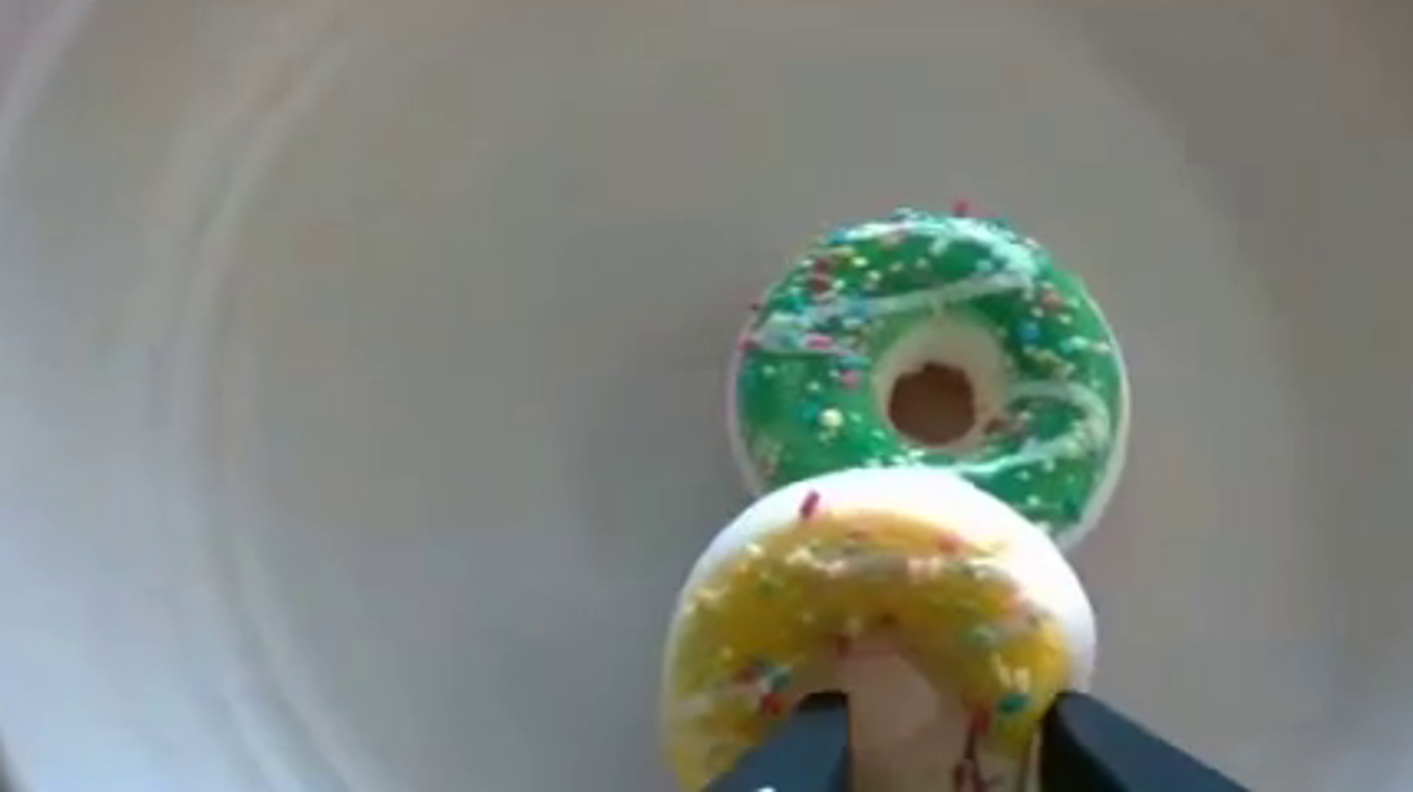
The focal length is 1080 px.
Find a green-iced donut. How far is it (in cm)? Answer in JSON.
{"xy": [935, 371], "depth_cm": 13.3}
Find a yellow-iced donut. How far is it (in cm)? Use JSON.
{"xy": [876, 668], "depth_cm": 10.1}
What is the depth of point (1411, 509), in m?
0.136
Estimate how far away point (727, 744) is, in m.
0.104
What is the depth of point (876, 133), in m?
0.158
